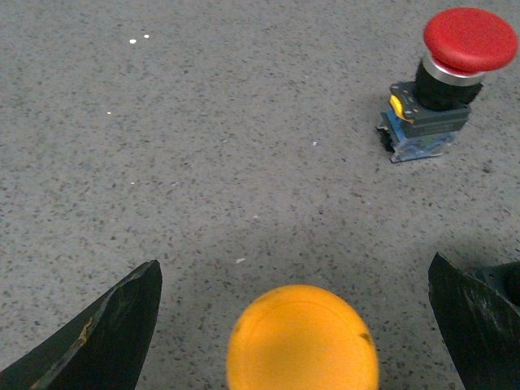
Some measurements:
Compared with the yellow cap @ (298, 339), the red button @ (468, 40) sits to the right in the photo.
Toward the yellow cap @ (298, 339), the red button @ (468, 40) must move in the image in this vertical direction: down.
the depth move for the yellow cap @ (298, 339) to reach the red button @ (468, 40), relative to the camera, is farther
